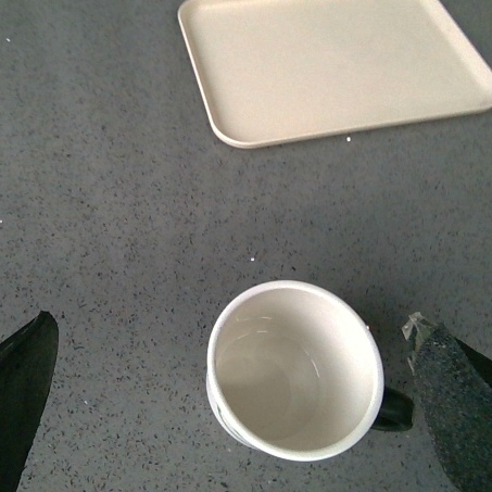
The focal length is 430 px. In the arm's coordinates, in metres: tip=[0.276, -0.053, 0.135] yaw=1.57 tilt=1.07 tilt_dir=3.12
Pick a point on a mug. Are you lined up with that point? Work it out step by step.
Mug: pixel (295, 388)
Going straight down, the gripper lands at: (185, 441)
Error right in the picture ≈ 0.076 m
Error up in the picture ≈ 0.034 m
Picture right, in the arm's axes = (cos(yaw), sin(yaw)) = (cos(1.57), sin(1.57)) = (0.001, 1.000)
Picture up, in the arm's axes = (-sin(yaw), cos(yaw)) = (-1.000, 0.001)
Move = error right × picture right + error up × picture up = 0.076 × (0.001, 1.000) + 0.034 × (-1.000, 0.001) = (-0.034, 0.076) m
Goal = tip + move = (0.276, -0.053) + (-0.034, 0.076) = (0.242, 0.023) m
Distance to move = √((-0.034)² + 0.076²) = 0.083 m
Lined up (within 0.02 m)? 0.083 ≥ 0.02, so no
